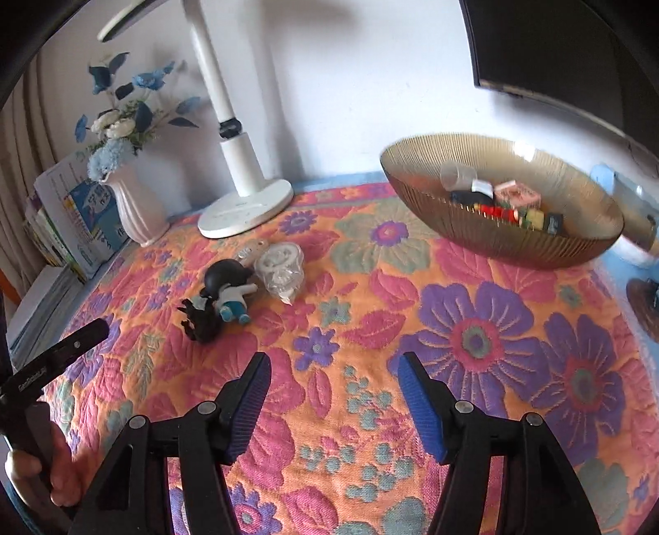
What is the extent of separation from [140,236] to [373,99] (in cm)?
47.4

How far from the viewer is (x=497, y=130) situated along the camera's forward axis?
1.010 feet

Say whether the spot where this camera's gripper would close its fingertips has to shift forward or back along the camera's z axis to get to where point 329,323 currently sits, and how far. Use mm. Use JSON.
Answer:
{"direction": "forward", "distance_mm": 55}

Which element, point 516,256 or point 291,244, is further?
point 291,244

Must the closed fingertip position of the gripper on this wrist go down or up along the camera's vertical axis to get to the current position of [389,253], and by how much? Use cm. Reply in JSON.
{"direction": "up", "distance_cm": 7.2}

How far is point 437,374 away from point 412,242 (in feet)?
0.448

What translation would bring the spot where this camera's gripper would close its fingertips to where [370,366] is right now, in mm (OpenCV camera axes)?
(23, 10, 24)

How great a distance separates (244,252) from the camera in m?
0.256

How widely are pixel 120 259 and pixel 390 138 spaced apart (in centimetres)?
56.0

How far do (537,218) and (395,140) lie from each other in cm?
26.6

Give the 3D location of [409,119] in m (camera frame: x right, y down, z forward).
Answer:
(0.126, -0.284, 0.334)

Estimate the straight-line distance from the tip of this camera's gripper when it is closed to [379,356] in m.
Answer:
0.041

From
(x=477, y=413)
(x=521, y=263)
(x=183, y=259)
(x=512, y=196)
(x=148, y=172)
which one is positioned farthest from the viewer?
(x=148, y=172)

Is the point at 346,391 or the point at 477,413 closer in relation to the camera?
the point at 477,413

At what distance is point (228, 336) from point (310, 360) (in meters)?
0.076

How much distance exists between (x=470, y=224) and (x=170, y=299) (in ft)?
0.974

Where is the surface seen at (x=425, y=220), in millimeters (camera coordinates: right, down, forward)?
(77, -59, 195)

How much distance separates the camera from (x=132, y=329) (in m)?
0.224

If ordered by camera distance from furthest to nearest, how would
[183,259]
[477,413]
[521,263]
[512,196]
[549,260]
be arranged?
[183,259] → [512,196] → [521,263] → [549,260] → [477,413]

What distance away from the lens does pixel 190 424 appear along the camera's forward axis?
0.063 metres

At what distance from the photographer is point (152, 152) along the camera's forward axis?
1.269 ft

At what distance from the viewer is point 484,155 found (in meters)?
0.273

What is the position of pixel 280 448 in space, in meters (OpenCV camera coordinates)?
(-0.030, 0.090, 0.124)

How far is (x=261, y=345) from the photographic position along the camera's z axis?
181 millimetres

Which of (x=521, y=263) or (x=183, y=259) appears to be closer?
(x=521, y=263)

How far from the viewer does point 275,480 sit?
11.0cm

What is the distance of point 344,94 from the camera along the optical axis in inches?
12.51
